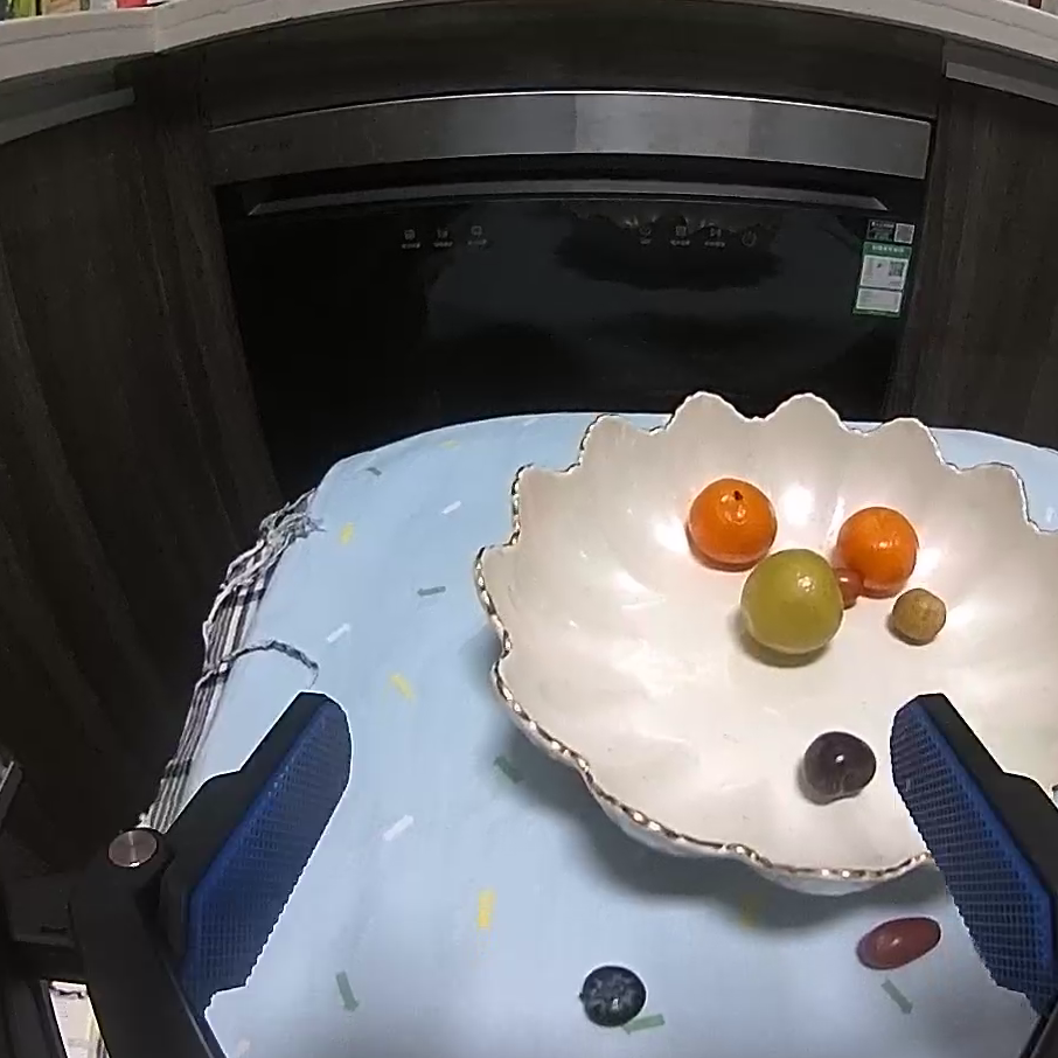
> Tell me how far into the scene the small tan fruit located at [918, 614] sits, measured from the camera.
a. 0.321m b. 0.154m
a. 0.321m
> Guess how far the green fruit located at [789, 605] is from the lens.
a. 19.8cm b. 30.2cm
b. 30.2cm
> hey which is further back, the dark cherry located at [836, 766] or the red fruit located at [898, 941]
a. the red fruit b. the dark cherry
b. the dark cherry
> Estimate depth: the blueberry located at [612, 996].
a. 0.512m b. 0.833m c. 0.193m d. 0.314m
c. 0.193m
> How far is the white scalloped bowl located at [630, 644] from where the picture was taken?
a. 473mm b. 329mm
b. 329mm
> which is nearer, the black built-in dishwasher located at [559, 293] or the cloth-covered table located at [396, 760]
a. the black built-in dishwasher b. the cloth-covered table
b. the cloth-covered table
